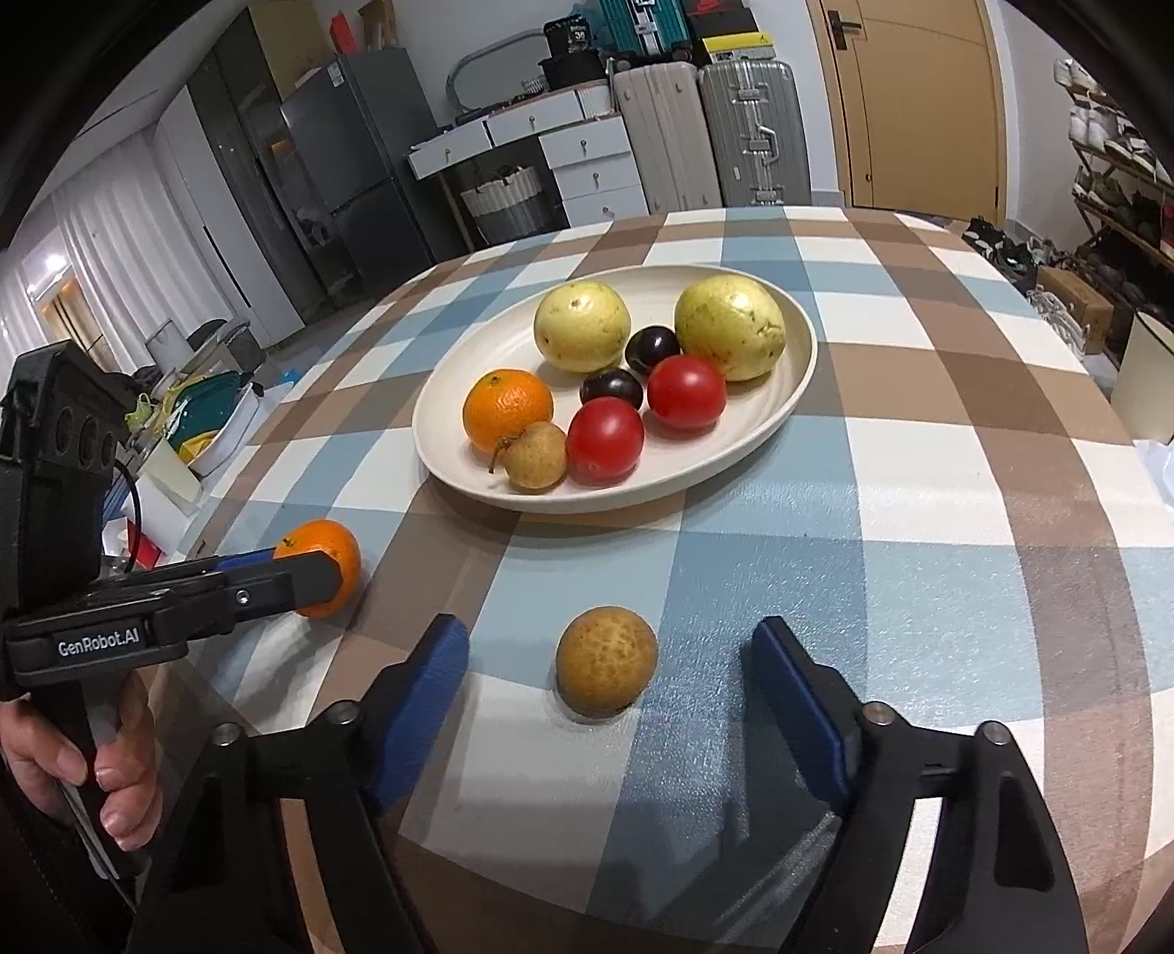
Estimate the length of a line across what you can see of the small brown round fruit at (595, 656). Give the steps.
Real size ≈ 2.6 cm
Edge pixels: (562, 634), (644, 689)
Apparent size = √((644 − 562)² + (689 − 634)²) = 99 px
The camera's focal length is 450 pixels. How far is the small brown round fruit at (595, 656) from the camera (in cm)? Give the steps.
Distance from the camera = focal length × real size / apparent size = 450 × 2.6 / 99 = 11.8 cm
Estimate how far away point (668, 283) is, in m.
0.256
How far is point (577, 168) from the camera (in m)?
1.494
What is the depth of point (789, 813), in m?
0.091
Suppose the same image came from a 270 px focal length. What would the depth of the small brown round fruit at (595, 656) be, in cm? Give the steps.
Distance from the camera = focal length × real size / apparent size = 270 × 2.6 / 99 = 7.1 cm
